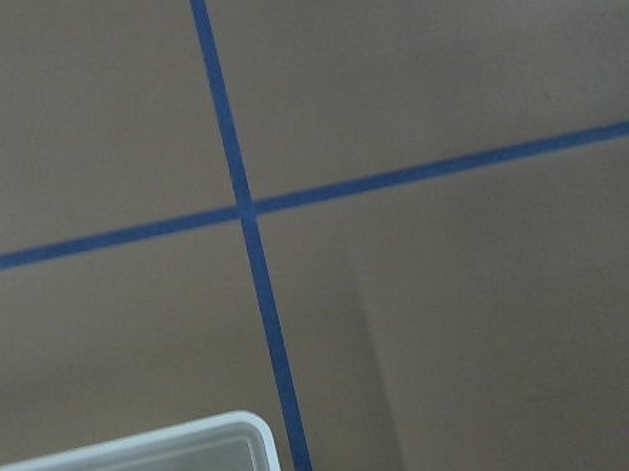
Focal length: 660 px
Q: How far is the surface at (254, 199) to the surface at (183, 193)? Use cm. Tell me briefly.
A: Straight line: 4.2 centimeters.
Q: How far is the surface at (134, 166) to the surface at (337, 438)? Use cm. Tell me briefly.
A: Straight line: 19.4 centimeters.
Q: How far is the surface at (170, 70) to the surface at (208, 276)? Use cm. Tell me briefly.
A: Straight line: 12.6 centimeters.
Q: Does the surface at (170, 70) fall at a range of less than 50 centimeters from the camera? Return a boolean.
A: True
